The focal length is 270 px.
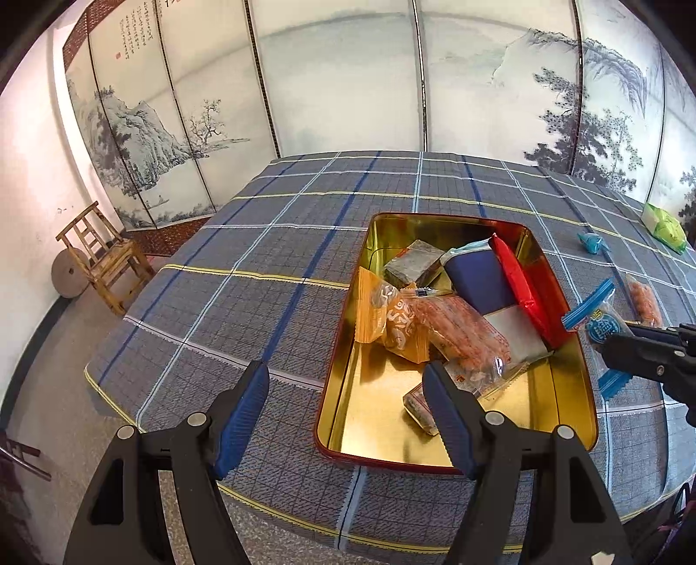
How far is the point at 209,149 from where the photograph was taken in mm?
912

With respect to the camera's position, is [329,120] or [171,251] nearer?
[329,120]

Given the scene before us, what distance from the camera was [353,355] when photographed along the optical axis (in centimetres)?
21.1

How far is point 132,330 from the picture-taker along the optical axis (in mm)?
267

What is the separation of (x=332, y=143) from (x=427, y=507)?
2.964ft

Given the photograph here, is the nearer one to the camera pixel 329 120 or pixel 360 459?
pixel 360 459

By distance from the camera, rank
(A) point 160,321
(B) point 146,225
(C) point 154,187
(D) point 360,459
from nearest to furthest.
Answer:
(D) point 360,459
(A) point 160,321
(C) point 154,187
(B) point 146,225

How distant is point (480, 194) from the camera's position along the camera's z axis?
1.290 ft

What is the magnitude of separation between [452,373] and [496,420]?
0.333 feet

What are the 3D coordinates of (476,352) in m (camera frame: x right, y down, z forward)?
(0.084, 0.037, 0.157)

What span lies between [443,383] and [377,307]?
0.11 m

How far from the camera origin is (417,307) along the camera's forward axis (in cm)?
19.6

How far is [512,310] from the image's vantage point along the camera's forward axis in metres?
0.19

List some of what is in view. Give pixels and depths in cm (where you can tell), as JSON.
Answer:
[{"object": "orange packet", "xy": [644, 302]}, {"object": "clear blue-edged snack packet", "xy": [603, 324]}, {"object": "blue wrapped candy", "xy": [592, 242]}, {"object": "painted folding screen", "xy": [348, 87], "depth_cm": 61.4}, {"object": "green packet", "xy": [666, 226]}, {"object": "red toffee tin", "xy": [583, 400]}]

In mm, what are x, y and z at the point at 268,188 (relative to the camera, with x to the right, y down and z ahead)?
(-162, -225, 512)

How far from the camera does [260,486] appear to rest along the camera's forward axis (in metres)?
0.15

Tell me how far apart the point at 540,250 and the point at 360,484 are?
0.25 m

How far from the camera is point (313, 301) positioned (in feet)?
0.87
